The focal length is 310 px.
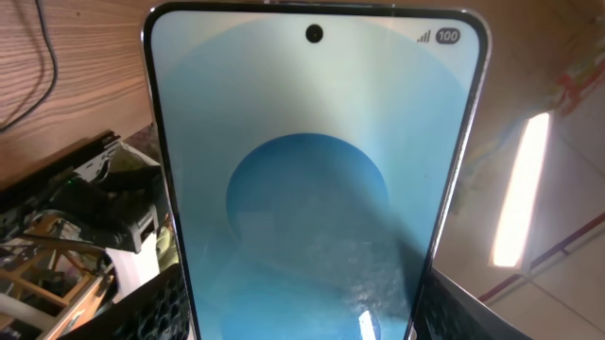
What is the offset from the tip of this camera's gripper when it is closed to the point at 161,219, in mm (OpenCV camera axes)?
(-237, 48, 416)

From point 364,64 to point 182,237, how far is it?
63 mm

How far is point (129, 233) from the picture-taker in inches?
17.29

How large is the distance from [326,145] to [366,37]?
2.4 cm

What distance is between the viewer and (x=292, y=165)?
0.240 ft

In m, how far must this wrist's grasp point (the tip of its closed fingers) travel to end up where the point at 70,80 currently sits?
0.418

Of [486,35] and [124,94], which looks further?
[124,94]

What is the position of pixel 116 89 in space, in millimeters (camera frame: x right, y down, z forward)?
(-296, -130, 482)

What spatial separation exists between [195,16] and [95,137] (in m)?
0.569

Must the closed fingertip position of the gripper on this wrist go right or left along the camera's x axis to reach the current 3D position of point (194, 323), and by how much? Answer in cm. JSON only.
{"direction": "left", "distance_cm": 3.3}

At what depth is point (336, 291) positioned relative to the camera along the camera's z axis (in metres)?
0.090

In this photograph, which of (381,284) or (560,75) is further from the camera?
(560,75)

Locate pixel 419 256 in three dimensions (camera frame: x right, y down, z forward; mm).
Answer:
(31, 23, 83)

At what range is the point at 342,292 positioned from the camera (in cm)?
9.0

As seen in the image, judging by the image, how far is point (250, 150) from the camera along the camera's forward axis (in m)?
0.072

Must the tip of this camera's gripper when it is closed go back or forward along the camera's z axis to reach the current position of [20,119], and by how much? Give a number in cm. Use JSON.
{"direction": "forward", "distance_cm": 23.8}

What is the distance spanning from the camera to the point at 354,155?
7.2 cm

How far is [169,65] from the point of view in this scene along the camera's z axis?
0.065m

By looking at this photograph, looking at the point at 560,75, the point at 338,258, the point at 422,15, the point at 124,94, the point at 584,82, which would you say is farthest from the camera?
the point at 584,82

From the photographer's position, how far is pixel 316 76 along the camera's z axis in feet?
0.213

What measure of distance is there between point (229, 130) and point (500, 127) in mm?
924

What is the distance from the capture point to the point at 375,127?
0.069 metres

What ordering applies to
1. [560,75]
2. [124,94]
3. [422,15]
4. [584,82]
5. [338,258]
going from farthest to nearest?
[584,82] > [560,75] > [124,94] > [338,258] > [422,15]

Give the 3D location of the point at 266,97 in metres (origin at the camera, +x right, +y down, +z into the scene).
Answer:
(-0.008, -0.016, 0.067)

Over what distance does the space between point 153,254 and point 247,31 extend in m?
0.527

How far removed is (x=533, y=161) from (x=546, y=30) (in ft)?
4.292

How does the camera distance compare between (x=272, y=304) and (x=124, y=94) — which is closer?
(x=272, y=304)
